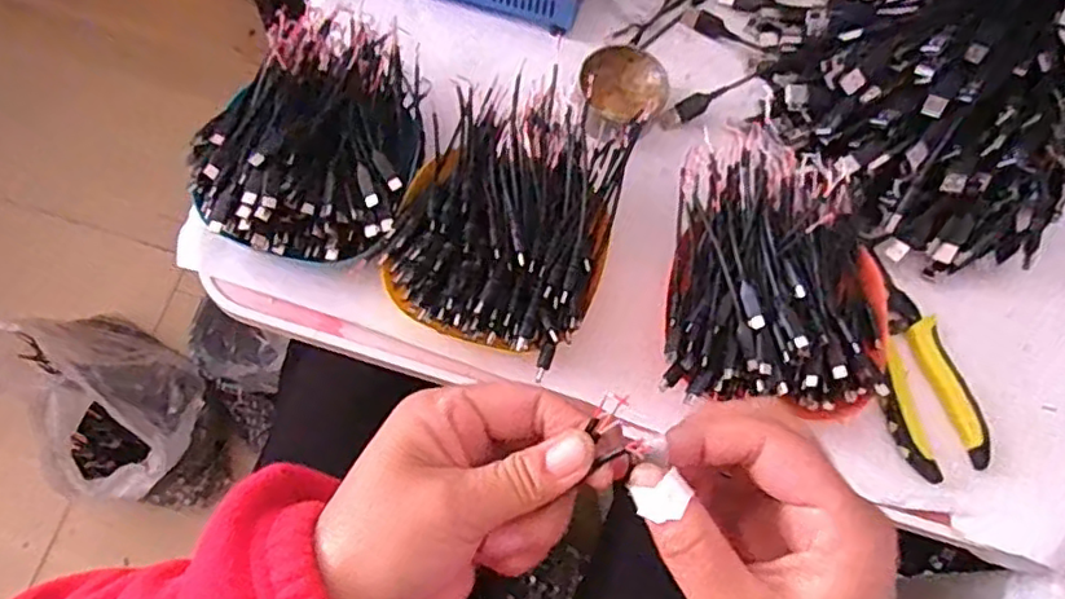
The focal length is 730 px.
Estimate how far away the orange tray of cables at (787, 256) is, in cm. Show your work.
Edges: (759, 129), (759, 398)
Actual size ≈ 17.2 cm
Apparent size = 398 - 129 = 269 px
Distance = focal length · actual size / apparent size = 730 · 17.2 / 269 = 46.7 cm
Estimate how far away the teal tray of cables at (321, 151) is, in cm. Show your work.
Edges: (309, 9), (311, 263)
Actual size ≈ 16.7 cm
Apparent size = √((311 - 309)² + (263 - 9)²) = 254 px
Distance = focal length · actual size / apparent size = 730 · 16.7 / 254 = 48.0 cm
